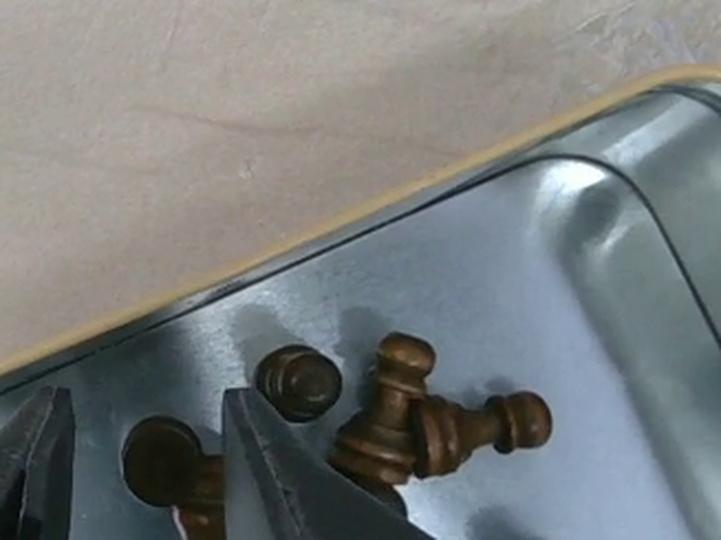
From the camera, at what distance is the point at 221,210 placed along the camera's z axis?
0.202m

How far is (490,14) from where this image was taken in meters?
0.220

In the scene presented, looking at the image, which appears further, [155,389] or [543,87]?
[543,87]

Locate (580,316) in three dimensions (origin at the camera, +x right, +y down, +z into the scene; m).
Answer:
(0.044, 0.010, 0.210)

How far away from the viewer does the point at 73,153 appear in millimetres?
198

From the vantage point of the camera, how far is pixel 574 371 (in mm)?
208

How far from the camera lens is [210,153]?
0.667 feet

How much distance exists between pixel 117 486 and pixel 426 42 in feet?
0.377

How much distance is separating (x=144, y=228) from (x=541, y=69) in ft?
0.302

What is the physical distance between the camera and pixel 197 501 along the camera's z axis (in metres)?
0.175

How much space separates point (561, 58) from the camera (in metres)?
0.221

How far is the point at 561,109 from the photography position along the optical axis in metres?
0.219

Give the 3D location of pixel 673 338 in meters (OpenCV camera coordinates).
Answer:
(0.062, 0.014, 0.211)

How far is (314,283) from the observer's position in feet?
0.660

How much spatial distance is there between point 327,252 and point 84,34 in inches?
2.77

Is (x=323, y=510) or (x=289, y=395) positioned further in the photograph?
(x=289, y=395)

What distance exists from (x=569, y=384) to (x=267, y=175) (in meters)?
0.075

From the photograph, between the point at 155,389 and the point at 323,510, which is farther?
the point at 155,389

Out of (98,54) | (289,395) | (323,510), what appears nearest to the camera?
(323,510)

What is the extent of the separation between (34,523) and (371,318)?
0.116m

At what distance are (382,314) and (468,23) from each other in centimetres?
6.7

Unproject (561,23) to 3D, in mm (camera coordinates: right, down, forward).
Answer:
(41, -53, 222)

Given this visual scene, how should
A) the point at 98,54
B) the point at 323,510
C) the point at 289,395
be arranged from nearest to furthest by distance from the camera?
the point at 323,510 < the point at 289,395 < the point at 98,54
